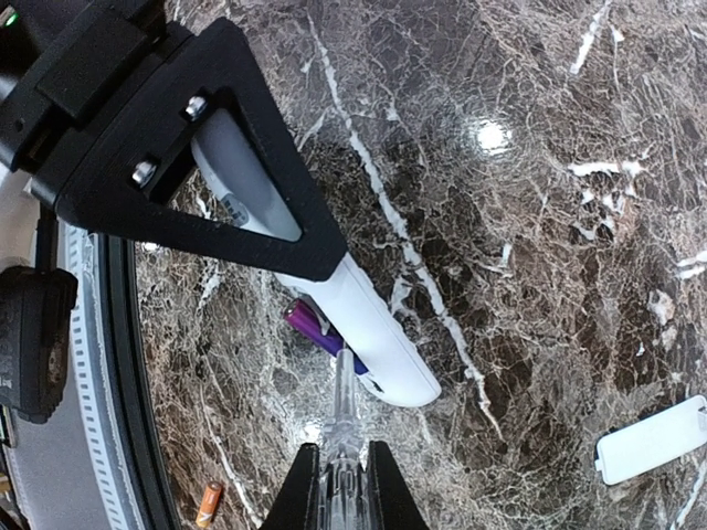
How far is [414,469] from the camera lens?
17.2 cm

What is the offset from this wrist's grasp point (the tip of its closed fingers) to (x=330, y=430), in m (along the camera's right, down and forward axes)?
(-0.004, -0.007, 0.004)

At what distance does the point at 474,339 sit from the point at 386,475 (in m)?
0.108

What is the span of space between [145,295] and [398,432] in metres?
0.206

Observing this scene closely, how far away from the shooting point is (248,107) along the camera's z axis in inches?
3.66

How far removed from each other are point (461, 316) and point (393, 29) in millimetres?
169

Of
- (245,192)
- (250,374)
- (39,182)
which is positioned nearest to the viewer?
(39,182)

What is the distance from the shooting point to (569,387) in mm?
147

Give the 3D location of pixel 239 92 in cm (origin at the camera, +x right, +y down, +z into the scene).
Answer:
(-2.7, -4.6, 9.0)

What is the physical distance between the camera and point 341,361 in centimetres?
12.9

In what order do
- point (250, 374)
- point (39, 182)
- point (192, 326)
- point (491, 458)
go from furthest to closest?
point (192, 326)
point (250, 374)
point (491, 458)
point (39, 182)

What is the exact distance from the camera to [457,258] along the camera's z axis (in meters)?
0.173

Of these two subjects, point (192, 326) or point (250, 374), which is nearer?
point (250, 374)

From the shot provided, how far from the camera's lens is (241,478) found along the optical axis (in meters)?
0.214

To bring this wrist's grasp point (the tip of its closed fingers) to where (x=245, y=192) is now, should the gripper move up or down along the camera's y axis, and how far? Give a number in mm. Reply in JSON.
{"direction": "up", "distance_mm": 74}

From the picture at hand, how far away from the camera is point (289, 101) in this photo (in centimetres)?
22.0

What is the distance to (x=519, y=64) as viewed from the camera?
0.165m

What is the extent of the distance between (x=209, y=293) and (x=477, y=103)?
0.194 meters

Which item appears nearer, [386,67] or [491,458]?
[491,458]

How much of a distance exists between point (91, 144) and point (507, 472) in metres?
0.206

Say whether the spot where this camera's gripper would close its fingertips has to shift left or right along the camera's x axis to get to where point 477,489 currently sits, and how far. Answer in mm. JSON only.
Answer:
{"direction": "right", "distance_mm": 67}

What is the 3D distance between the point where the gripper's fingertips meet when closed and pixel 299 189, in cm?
7.7

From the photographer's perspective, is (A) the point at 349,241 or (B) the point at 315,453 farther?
(A) the point at 349,241

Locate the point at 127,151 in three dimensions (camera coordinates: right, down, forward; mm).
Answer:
(-50, -27, 76)

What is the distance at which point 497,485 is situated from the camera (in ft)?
0.507

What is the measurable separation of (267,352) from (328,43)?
0.195 meters

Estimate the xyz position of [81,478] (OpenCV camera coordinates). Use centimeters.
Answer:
(-28.7, 23.3, 30.1)
